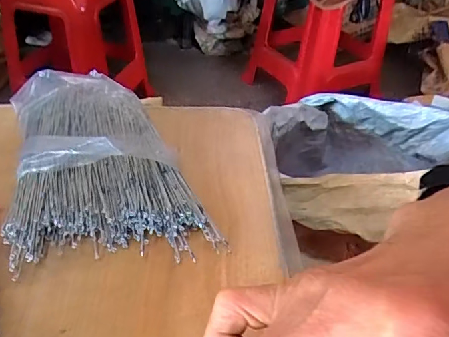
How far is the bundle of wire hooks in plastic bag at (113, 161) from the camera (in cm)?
39.2
